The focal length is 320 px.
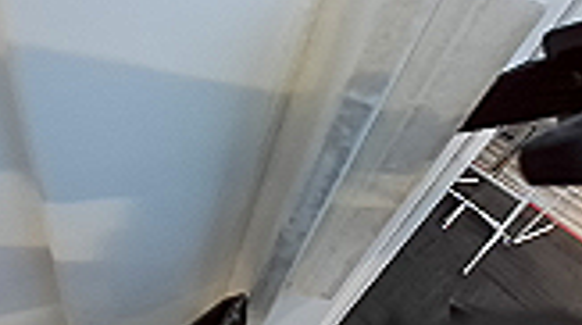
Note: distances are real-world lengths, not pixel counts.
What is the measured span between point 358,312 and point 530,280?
105.0 centimetres

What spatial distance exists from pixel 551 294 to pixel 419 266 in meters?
0.728

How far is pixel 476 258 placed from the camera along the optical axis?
166.2cm

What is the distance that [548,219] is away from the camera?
7.124 feet

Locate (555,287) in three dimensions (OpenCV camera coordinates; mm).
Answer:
(1376, 652, 1661)

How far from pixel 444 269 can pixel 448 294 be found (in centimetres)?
14.7

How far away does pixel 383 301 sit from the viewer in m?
1.314

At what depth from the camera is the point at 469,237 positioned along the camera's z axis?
70.56 inches

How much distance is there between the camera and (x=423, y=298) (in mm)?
1378

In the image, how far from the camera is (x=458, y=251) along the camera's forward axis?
167.6cm

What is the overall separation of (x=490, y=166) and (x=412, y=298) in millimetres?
983

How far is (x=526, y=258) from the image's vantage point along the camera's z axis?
5.838ft

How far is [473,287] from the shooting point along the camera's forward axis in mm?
1503

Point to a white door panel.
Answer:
(151,158)

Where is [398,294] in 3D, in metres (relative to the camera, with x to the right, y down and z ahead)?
(0.460, 0.569, 1.363)
